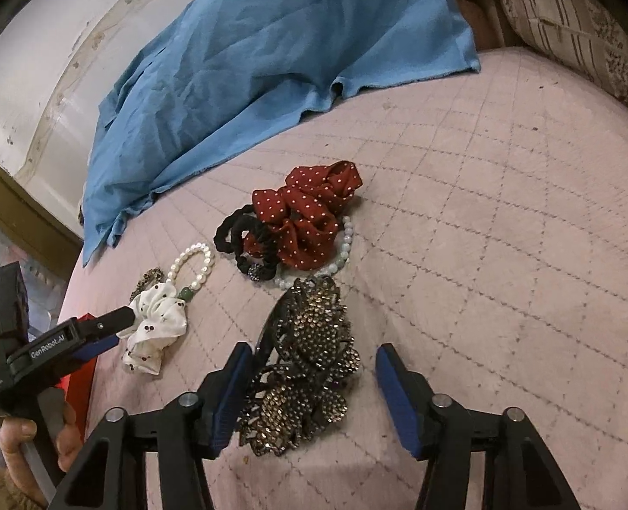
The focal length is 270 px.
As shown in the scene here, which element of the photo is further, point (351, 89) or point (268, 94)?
point (268, 94)

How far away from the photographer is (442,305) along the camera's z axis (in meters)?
0.125

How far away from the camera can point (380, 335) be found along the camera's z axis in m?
0.132

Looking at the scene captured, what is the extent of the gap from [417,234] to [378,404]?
10.2 centimetres

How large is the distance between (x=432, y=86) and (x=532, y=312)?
0.965 feet

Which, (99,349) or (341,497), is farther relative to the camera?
(99,349)

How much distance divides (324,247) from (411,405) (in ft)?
0.385

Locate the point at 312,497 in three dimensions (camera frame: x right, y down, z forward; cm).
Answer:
(-0.1, 12.1, 9.1)

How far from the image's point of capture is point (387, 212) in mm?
178

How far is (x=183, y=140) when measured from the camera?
41.7cm

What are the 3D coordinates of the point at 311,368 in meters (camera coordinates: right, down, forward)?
(-0.001, 0.045, 0.099)

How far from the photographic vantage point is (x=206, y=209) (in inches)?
12.37

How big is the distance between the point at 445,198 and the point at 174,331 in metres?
0.232

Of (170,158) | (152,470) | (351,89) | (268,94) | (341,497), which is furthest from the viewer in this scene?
(170,158)

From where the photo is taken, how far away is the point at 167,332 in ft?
0.617

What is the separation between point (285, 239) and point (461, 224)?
0.115m

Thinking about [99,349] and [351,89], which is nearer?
[99,349]

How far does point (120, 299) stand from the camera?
312mm

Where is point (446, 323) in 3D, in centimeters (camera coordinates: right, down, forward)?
(6.7, 3.3, 11.8)

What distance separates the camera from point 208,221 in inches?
11.52

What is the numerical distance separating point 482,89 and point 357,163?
19.1 cm

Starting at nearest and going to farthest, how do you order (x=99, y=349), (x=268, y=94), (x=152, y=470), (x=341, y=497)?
(x=341, y=497) < (x=152, y=470) < (x=99, y=349) < (x=268, y=94)

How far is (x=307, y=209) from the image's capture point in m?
0.171
